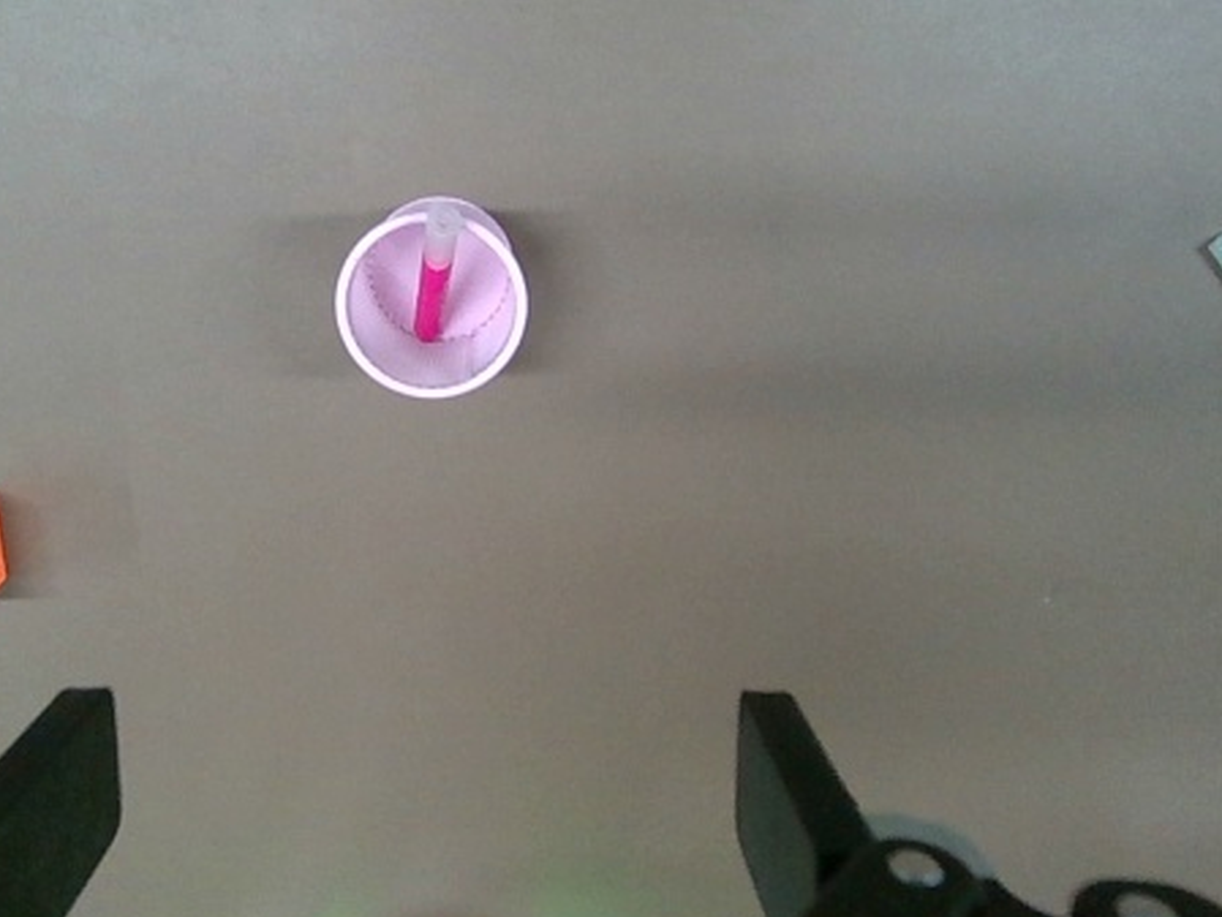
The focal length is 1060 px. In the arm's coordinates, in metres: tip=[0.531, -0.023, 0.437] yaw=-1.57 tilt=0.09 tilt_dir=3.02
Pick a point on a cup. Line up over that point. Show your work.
Cup: at (493, 336)
Where the gripper would land: (484, 340)
Gap right in the picture: about 0.005 m
Gap up in the picture: about 0.003 m
Picture right, in the arm's axes = (cos(yaw), sin(yaw)) = (cos(-1.57), sin(-1.57)) = (0.001, -1.000)
Picture up, in the arm's axes = (-sin(yaw), cos(yaw)) = (1.000, 0.001)
Move = gap right * picture right + gap up * picture up = 0.005 * (0.001, -1.000) + 0.003 * (1.000, 0.001) = (0.003, -0.005) m
Target = tip + move = (0.531, -0.023) + (0.003, -0.005) = (0.534, -0.028) m
Length of the move = sqrt(0.003^2 + (-0.005)^2) = 0.006 m
Lined up before the move (within 0.02 m)? 0.006 < 0.02, so yes
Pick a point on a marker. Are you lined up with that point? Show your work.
Marker: at (431, 295)
Where the gripper would land: (484, 340)
Gap right in the picture: about -0.027 m
Gap up in the picture: about 0.025 m
Picture right, in the arm's axes = (cos(yaw), sin(yaw)) = (cos(-1.57), sin(-1.57)) = (0.001, -1.000)
Picture up, in the arm's axes = (-sin(yaw), cos(yaw)) = (1.000, 0.001)
Move = gap right * picture right + gap up * picture up = -0.027 * (0.001, -1.000) + 0.025 * (1.000, 0.001) = (0.025, 0.027) m
Target = tip + move = (0.531, -0.023) + (0.025, 0.027) = (0.556, 0.004) m
Length of the move = sqrt(0.025^2 + 0.027^2) = 0.037 m
Lined up (within 0.02 m)? 0.037 >= 0.02, so no
